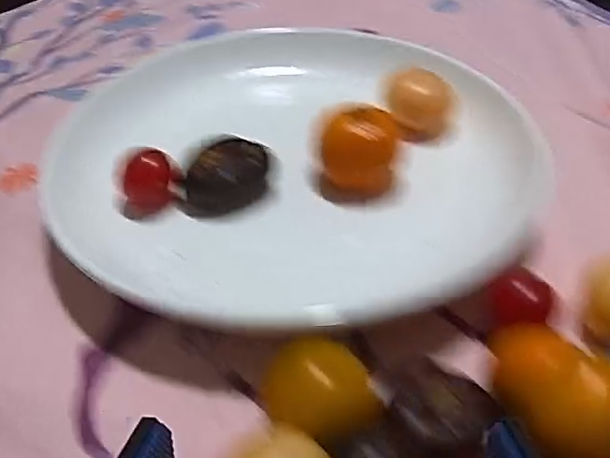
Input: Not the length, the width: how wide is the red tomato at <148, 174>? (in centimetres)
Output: About 2.9 centimetres.
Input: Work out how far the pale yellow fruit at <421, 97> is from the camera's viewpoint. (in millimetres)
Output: Maybe 309 millimetres.
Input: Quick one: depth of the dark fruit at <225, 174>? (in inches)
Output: Maybe 10.5 inches.
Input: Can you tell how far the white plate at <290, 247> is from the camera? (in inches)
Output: Looks like 10.3 inches.
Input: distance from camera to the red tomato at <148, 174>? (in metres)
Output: I'd estimate 0.264 metres.
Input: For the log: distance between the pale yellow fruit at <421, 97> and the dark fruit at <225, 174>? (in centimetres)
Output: Estimated: 12.2 centimetres.
